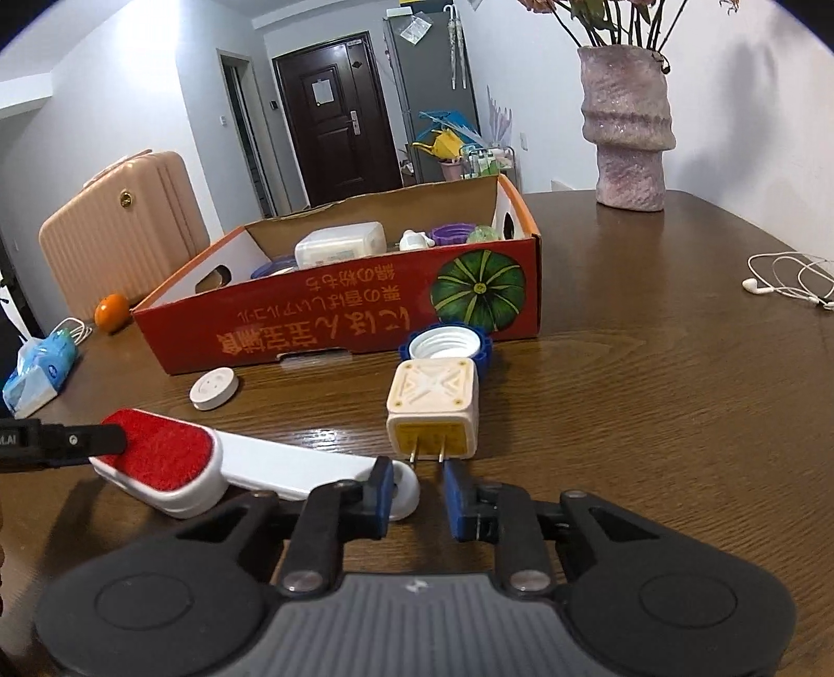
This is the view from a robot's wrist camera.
Operator: Suppose a leash fixed at the camera lets a toy go as far as the pink-grey vase at most. Could the toy get to the blue-rimmed white cap located at (443,346)?
Robot: Yes
Operator: Would the pink-grey vase survive a crop that discards the right half of the image?
Robot: No
Operator: So that the arms' paths don't cross, which object should the left-hand arm in the image handle, the cream plug adapter or the pink-grey vase?
Robot: The cream plug adapter
